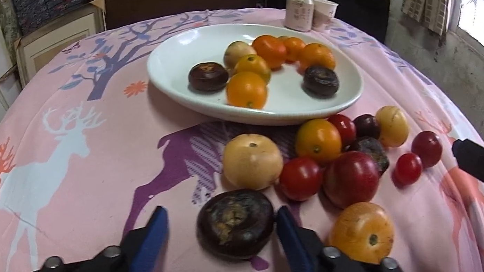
Is the dark brown fruit located at [236, 222] located up or down from the white plate located at [288, 104], as seen in the picture? Answer: down
Is the dark brown fruit located at [236, 222] slimmer than 0.91 in? Answer: no
Hey, the place where the dark brown fruit located at [236, 222] is: how would the yellow-orange round fruit located at [363, 228] have to move to get there, in the camera's left/right, up/down and forward/back? Answer: 2.8 in to the left / 0.2 in up / 0.6 in forward
Taking the yellow-orange round fruit located at [363, 228] as reference, does the white plate located at [288, 104] lie to the right or left of it in the picture? Answer: left
If the robot picked up the pale yellow fruit located at [251, 159], which way would it have to carry it in the image to reach the yellow-orange round fruit located at [363, 228], down or up? Answer: down
Suppose the white plate located at [288, 104] doesn't move. Would the pale yellow fruit located at [251, 159] have to travel farther from the camera or closer to the camera to reach it? Answer: farther
Which direction, right or left, would a robot push the pale yellow fruit located at [251, 159] to get it to the yellow-orange round fruit located at [363, 228]? Answer: right
